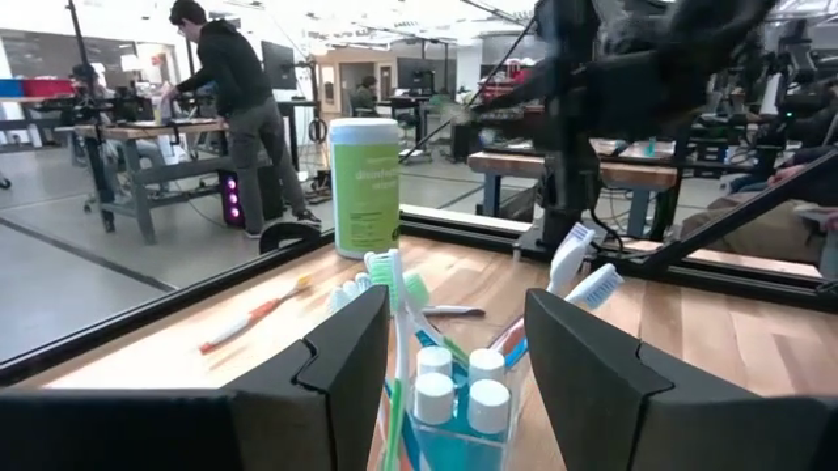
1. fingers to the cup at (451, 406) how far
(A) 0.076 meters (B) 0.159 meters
B
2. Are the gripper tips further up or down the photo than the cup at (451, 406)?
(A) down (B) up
B
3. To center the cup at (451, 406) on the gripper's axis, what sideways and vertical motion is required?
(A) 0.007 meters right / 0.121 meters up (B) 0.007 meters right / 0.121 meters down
B
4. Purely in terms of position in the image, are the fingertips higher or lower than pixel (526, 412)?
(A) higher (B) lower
A
